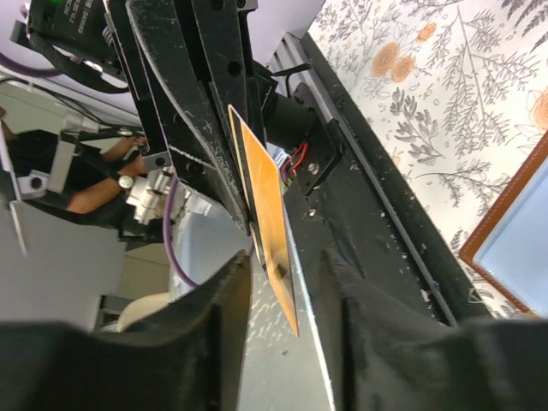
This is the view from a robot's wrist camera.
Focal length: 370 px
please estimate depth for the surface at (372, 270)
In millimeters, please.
Approx. 320 millimeters
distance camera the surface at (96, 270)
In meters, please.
Approx. 2.467 meters
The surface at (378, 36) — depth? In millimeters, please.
Approx. 426 millimeters
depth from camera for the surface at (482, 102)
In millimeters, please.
Approx. 273 millimeters
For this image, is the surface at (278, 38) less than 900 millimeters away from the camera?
Yes
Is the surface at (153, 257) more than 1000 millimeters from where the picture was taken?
Yes
